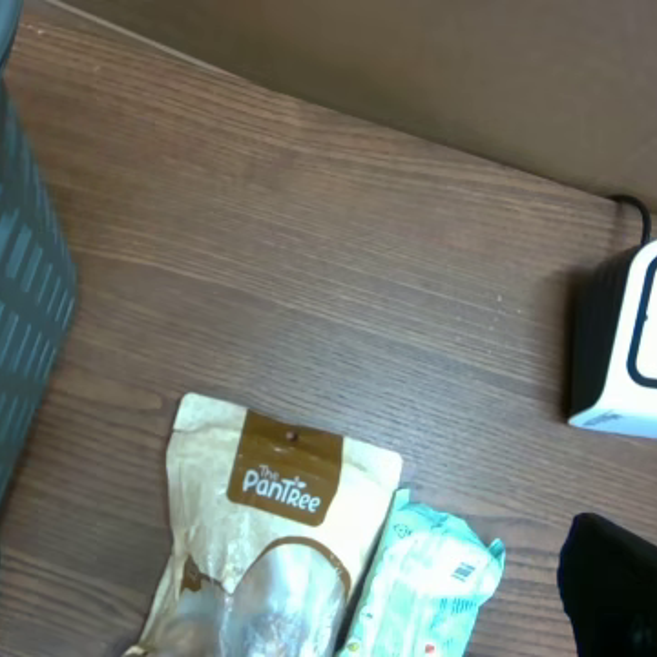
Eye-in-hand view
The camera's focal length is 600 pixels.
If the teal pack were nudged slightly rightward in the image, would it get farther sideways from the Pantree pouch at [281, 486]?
yes
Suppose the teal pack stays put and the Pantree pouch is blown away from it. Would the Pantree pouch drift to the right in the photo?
no
